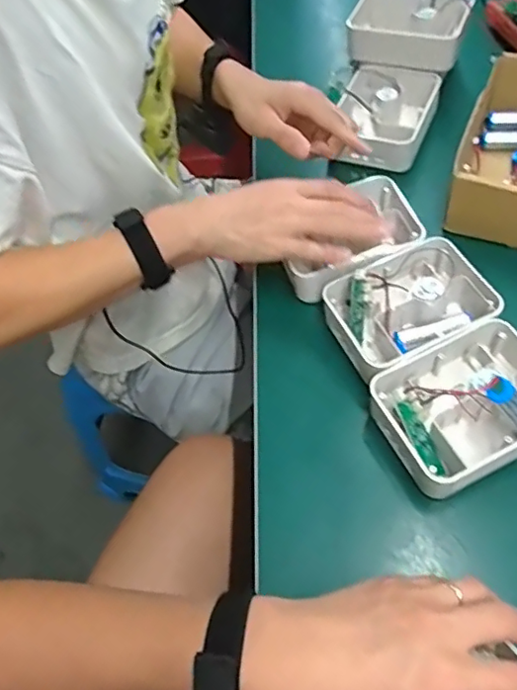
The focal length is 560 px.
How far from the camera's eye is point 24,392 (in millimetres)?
1287

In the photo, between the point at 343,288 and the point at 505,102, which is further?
the point at 505,102

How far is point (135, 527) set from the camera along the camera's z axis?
594 millimetres

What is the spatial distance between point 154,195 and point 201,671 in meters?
0.440

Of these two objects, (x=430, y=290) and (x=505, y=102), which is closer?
(x=430, y=290)

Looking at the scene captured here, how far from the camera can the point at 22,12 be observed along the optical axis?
37.9 cm

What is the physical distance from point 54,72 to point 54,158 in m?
0.077

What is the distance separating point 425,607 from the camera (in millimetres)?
301

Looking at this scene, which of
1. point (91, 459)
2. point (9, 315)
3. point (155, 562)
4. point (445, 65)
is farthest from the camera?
point (91, 459)

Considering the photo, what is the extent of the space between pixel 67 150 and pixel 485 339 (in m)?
0.391

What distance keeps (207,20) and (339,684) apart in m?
1.303

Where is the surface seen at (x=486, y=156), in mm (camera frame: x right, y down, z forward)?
(249, -205, 602)

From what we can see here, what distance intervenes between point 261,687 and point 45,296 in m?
0.334

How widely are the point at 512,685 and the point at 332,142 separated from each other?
46.6 centimetres

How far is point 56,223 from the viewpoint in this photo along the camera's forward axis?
0.538 metres

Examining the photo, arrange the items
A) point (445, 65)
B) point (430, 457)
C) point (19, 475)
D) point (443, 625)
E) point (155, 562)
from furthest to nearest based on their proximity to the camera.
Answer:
point (19, 475) > point (445, 65) > point (155, 562) > point (430, 457) > point (443, 625)

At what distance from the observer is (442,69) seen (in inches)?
25.13

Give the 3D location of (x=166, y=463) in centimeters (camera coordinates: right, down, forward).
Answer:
(-10.5, 13.5, 64.1)

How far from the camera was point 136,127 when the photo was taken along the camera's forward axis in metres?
0.559

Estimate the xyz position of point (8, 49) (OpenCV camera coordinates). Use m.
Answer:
(-0.168, -0.198, 0.384)

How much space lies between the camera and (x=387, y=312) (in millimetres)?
468

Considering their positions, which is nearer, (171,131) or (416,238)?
(416,238)

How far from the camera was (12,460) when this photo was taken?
126.6 centimetres
